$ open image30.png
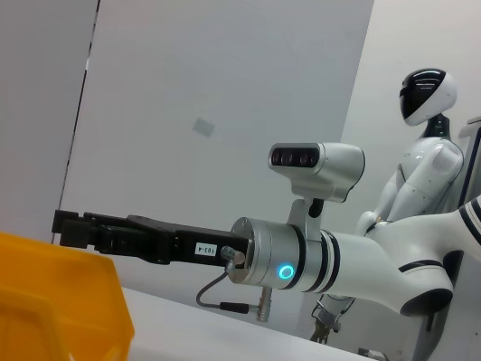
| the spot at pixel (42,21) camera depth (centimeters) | 74.1 |
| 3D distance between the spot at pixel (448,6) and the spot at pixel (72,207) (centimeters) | 213.4 |
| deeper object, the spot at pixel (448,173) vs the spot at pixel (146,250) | spot at pixel (448,173) |
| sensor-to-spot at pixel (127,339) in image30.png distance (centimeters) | 46.9 |
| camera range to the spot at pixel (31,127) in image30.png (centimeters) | 76.8 |
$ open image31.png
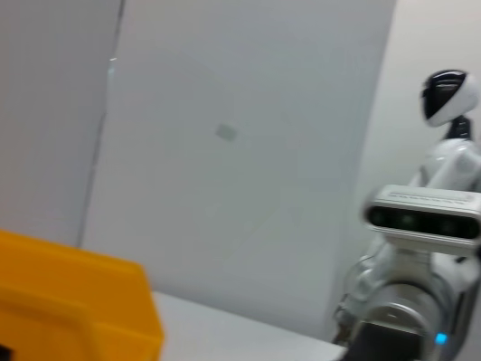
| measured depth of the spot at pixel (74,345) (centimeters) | 36.3 |
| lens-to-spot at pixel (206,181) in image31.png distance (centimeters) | 85.6 |
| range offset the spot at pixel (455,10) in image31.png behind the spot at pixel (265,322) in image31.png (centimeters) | 160.9 |
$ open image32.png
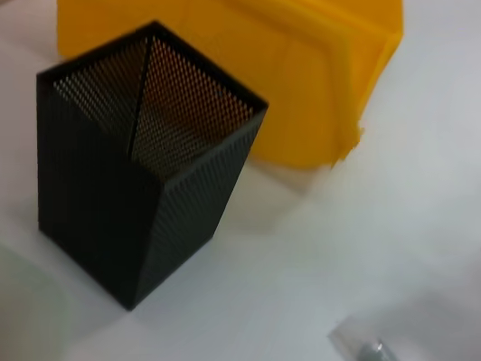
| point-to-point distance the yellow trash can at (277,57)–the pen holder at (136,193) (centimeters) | 13.7 |
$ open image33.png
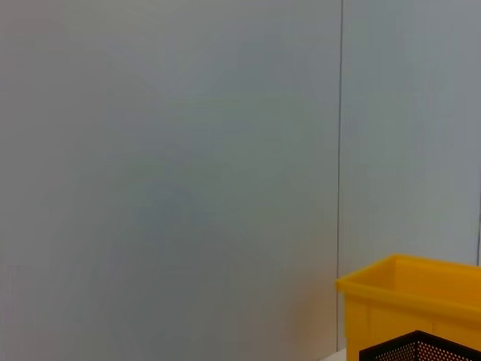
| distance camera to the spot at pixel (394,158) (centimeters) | 73.6 |
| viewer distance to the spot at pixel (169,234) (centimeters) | 47.9 |
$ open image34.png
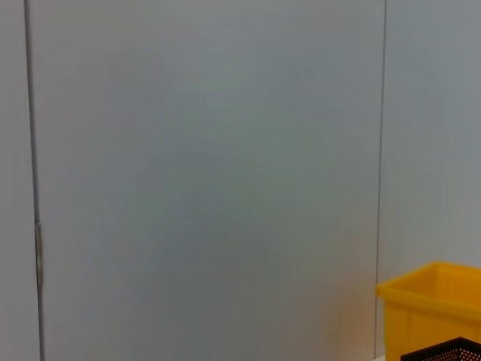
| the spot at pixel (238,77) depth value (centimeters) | 49.4 |
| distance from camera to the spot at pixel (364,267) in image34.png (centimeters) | 64.4 |
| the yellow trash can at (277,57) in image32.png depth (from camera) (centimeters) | 31.5 |
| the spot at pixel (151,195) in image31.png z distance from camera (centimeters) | 87.0 |
